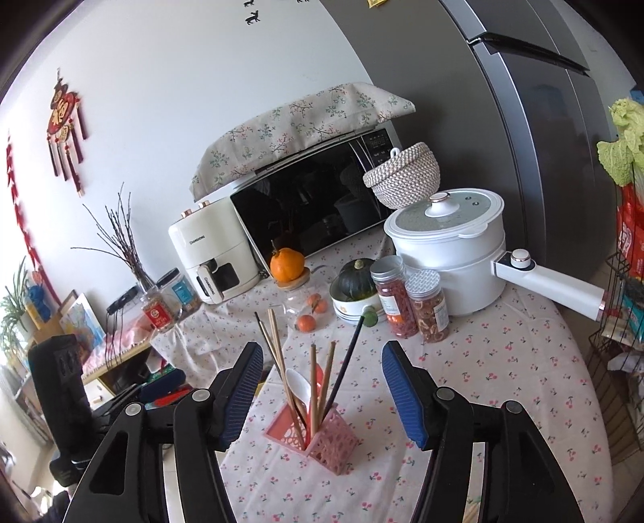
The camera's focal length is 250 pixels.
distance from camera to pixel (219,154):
49.4 centimetres
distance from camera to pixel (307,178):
57.9 centimetres
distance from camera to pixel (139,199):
76.6 centimetres
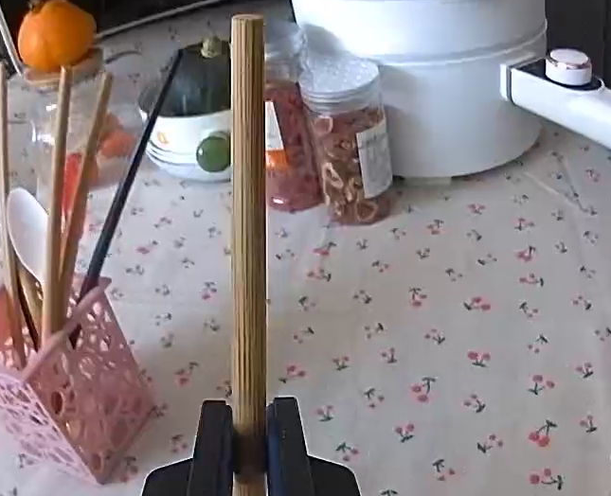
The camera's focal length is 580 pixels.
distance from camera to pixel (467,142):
44.9 centimetres
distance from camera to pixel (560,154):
49.3 centimetres
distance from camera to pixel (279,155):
45.6 centimetres
